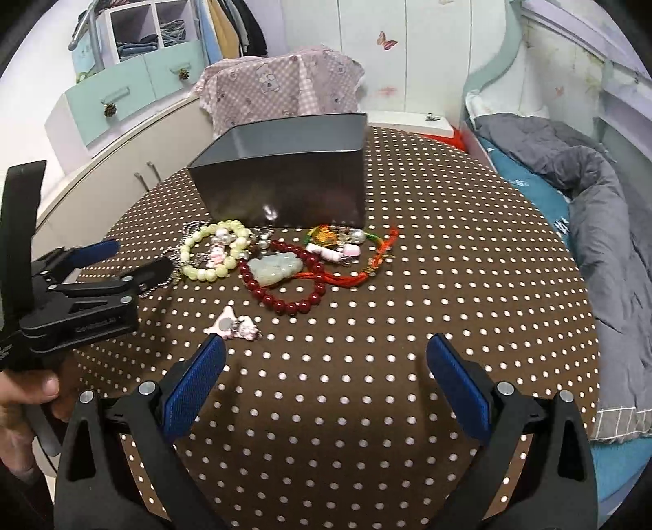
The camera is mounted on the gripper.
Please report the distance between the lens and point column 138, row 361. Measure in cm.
approx. 13.4 cm

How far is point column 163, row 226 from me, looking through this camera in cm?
approx. 23.7 cm

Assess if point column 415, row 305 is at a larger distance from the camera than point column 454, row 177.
no

